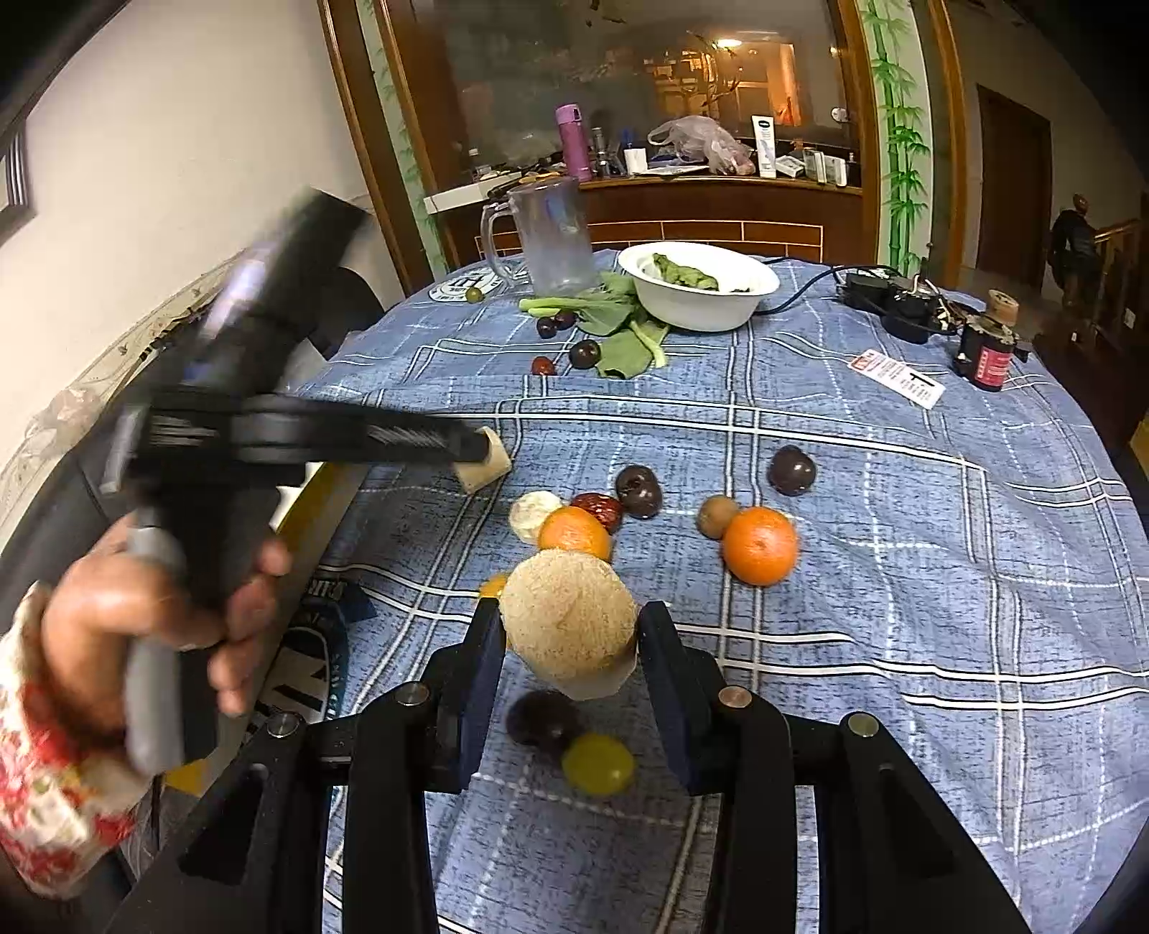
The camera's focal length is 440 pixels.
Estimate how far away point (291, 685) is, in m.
0.192
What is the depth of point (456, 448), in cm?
15.3
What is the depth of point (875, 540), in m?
0.189
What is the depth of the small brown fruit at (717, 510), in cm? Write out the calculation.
Real size ≈ 2.3 cm
Endpoints: (703, 534), (727, 496)
Size in the image = √((727 - 703)² + (534 - 496)²) = 45 px
Depth = focal length × real size / size in the image = 440 × 2.3 / 45 = 22.5 cm
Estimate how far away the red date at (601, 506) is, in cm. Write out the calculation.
Real size ≈ 2.5 cm
Endpoints: (582, 493), (621, 521)
Size in the image = √((621 - 582)² + (521 - 493)²) = 48 px
Depth = focal length × real size / size in the image = 440 × 2.5 / 48 = 22.9 cm
